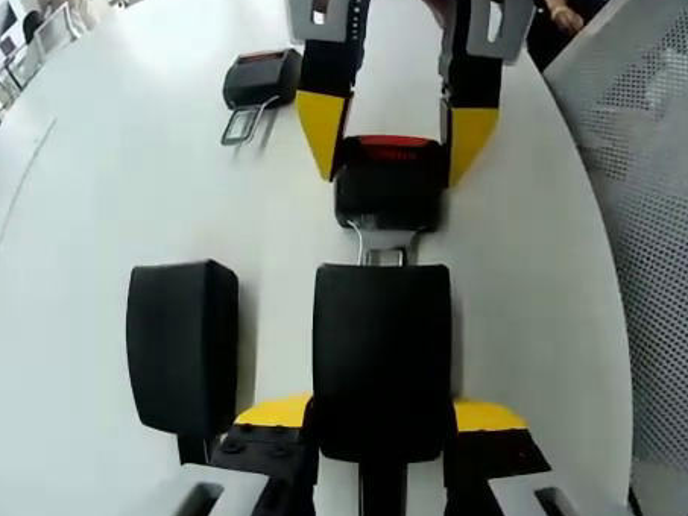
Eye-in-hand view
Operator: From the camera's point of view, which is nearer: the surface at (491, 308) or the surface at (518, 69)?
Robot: the surface at (491, 308)
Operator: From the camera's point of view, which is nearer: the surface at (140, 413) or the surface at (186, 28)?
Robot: the surface at (140, 413)
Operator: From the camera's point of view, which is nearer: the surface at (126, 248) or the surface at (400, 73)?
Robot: the surface at (126, 248)
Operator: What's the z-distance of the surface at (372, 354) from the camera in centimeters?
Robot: 9.6 cm
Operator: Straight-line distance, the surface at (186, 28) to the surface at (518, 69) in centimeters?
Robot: 34.4 cm
